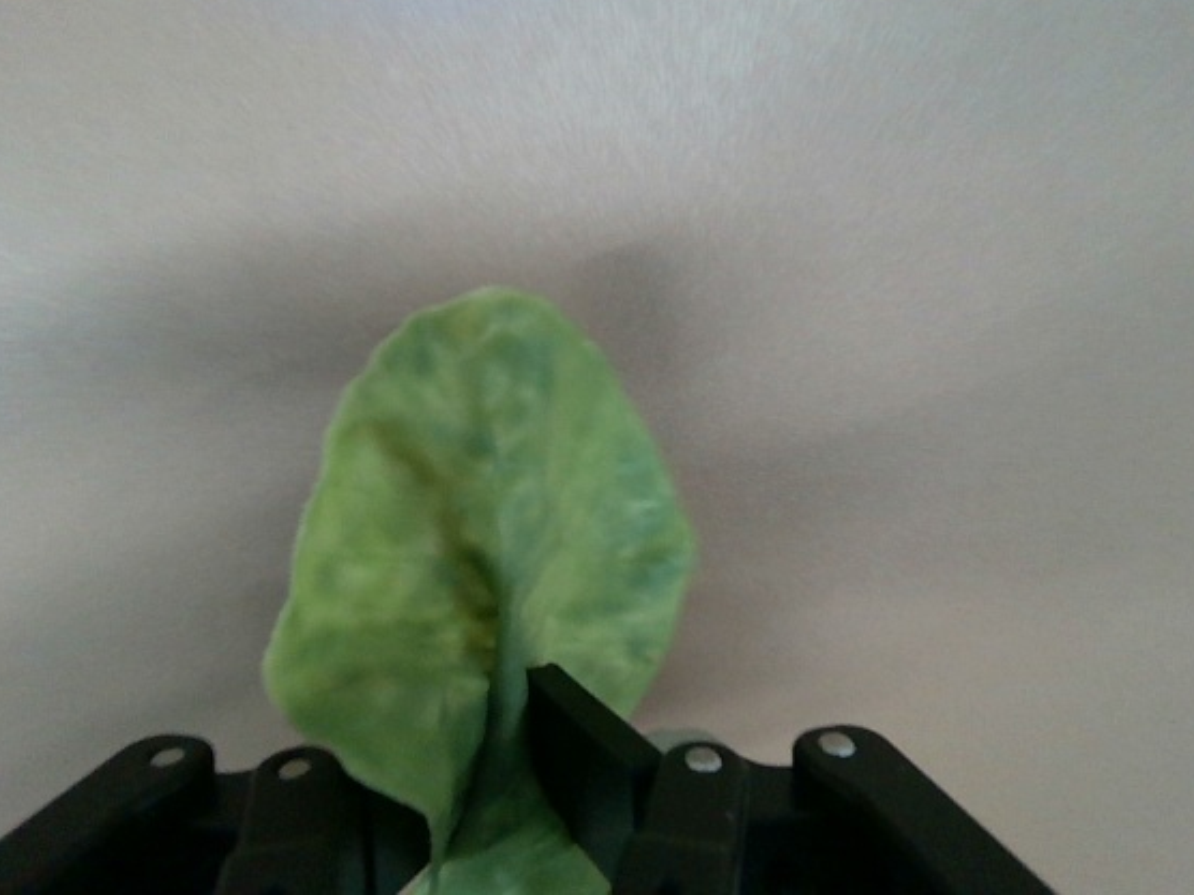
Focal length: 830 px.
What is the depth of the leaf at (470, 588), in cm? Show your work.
True size ≈ 6.7 cm
Edges: (297, 540), (667, 643)
Apparent size = √((667 - 297)² + (643 - 540)²) = 384 px
Depth = focal length × true size / apparent size = 830 × 6.7 / 384 = 14.5 cm
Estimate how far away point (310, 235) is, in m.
0.166
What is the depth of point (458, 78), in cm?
16.0
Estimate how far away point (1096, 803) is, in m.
0.210
